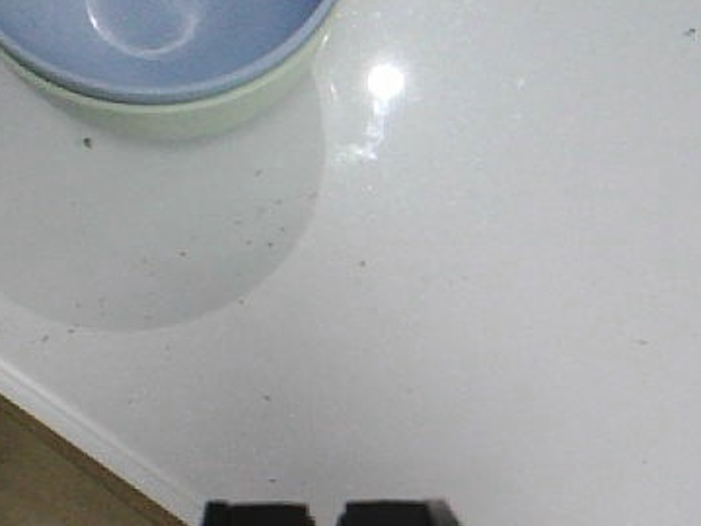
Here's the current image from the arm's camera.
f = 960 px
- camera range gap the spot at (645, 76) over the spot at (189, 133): 0.06m
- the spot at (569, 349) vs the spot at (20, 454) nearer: the spot at (569, 349)
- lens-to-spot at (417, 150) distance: 0.37m
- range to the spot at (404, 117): 0.38m
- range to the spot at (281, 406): 0.33m
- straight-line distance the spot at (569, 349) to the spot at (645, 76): 0.12m
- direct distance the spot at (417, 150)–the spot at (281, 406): 0.11m
